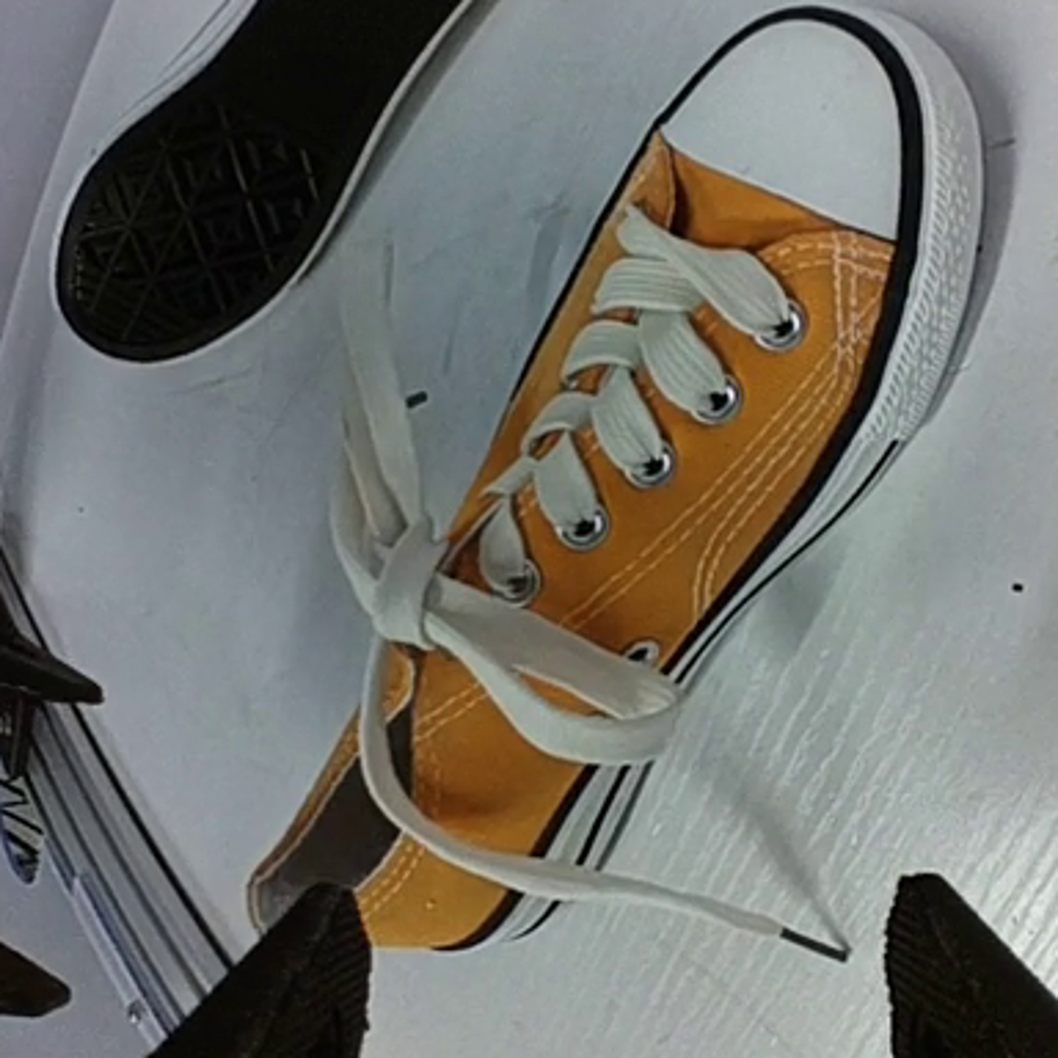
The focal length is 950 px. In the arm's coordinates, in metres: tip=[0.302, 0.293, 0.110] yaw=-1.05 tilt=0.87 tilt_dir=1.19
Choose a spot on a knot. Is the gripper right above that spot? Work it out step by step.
Knot: pixel (411, 560)
Where the gripper would land: (950, 770)
Error right in the image ~ -0.075 m
Error up in the image ~ 0.043 m
Image right, in the arm's axes = (cos(yaw), sin(yaw)) = (cos(-1.05), sin(-1.05)) = (0.498, -0.867)
Image up, in the arm's axes = (-sin(yaw), cos(yaw)) = (0.867, 0.498)
Move = error right * image right + error up * image up = -0.075 * (0.498, -0.867) + 0.043 * (0.867, 0.498) = (0.000, 0.086) m
New position = tip + move = (0.302, 0.293) + (0.000, 0.086) = (0.302, 0.379) m
Length of the move = sqrt(0.000**2 + 0.086**2) = 0.086 m
Lined up (within 0.02 m)? 0.086 >= 0.02, so no
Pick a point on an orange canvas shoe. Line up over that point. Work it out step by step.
Orange canvas shoe: pixel (737, 362)
Where the gripper would land: (950, 770)
Error right in the image ~ -0.022 m
Error up in the image ~ 0.077 m
Image right, in the arm's axes = (cos(yaw), sin(yaw)) = (cos(-1.05), sin(-1.05)) = (0.498, -0.867)
Image up, in the arm's axes = (-sin(yaw), cos(yaw)) = (0.867, 0.498)
Move = error right * image right + error up * image up = -0.022 * (0.498, -0.867) + 0.077 * (0.867, 0.498) = (0.056, 0.057) m
New position = tip + move = (0.302, 0.293) + (0.056, 0.057) = (0.358, 0.350) m
Length of the move = sqrt(0.056**2 + 0.057**2) = 0.080 m
Lined up to begin with (within 0.02 m)? 0.080 >= 0.02, so no
